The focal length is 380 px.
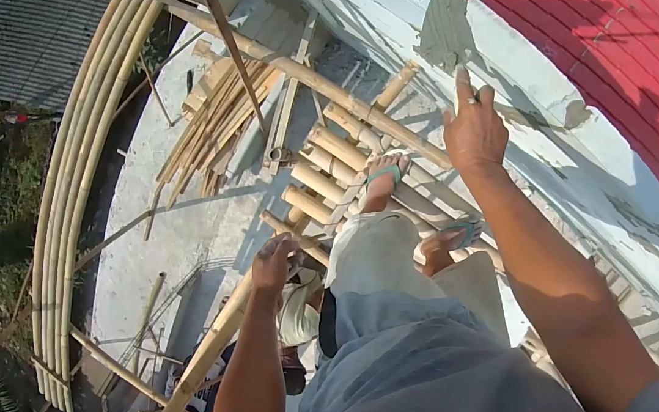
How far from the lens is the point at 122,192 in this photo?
3173 mm

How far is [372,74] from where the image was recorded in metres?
2.59

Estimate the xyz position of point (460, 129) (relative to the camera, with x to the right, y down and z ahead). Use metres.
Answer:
(0.168, -0.104, 0.472)

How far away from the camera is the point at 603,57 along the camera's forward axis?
181.1cm

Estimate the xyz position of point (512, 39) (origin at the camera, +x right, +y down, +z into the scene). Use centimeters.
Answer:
(28.0, -28.8, 52.9)

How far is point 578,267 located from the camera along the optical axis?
0.31 meters

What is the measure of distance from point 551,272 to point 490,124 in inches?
8.85

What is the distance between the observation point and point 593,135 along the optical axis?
0.55 m

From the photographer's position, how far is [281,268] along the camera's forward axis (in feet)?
2.06

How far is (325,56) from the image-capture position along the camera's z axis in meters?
2.67

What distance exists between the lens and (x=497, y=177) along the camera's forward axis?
438 millimetres

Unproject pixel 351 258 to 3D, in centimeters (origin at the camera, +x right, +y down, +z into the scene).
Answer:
(4.2, 9.9, 71.3)

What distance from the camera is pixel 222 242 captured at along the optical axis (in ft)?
10.36
